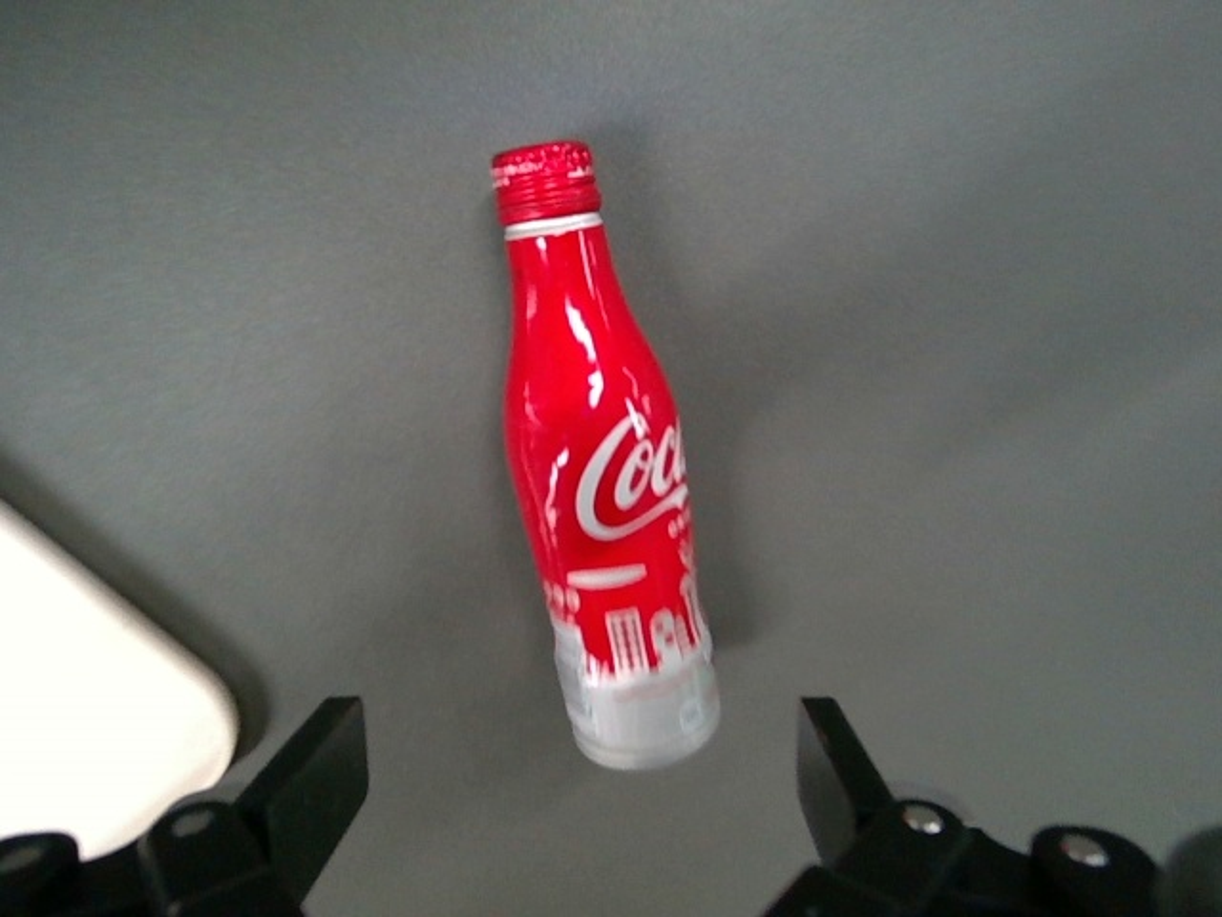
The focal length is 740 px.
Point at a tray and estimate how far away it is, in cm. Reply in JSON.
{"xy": [96, 669], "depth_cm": 24.6}
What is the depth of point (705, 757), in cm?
28.6
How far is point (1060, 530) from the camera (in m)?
0.270
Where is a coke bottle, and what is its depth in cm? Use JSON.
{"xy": [594, 459], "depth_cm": 18.7}
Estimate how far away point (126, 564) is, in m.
0.241
